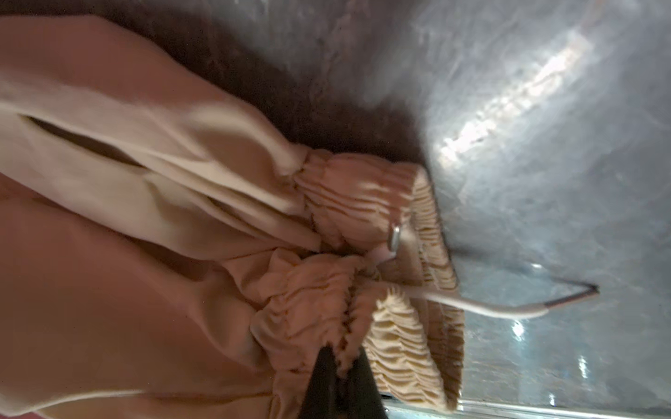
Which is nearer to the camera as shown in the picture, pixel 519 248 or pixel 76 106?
pixel 76 106

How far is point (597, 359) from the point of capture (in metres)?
0.172

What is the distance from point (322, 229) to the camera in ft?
0.352

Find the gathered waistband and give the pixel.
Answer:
(407, 351)

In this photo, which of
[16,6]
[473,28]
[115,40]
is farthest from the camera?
[16,6]

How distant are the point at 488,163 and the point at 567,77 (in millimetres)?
30

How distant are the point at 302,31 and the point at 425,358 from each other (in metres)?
0.113

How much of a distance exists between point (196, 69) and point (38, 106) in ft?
0.144

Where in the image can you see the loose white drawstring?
[475,306]

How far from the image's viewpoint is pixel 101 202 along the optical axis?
0.114m

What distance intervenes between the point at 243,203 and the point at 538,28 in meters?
0.089

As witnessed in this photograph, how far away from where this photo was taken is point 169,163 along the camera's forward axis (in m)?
0.098

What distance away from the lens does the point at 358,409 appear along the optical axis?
69 mm

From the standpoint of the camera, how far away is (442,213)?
4.73 inches

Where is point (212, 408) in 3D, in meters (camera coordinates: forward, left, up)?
(0.125, 0.047, -0.070)

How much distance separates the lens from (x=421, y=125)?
3.59 inches

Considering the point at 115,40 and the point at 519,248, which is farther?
the point at 519,248

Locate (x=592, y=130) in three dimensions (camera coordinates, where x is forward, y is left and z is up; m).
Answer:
(0.076, -0.063, 0.018)

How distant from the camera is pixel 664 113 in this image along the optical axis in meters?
0.068
